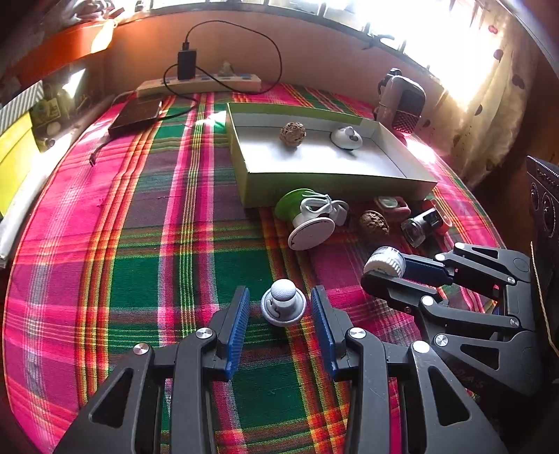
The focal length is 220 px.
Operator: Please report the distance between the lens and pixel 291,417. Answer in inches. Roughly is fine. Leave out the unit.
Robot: 3
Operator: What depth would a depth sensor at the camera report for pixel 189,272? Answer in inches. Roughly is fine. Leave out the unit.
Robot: 5
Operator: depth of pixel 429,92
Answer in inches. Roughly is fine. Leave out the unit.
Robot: 20
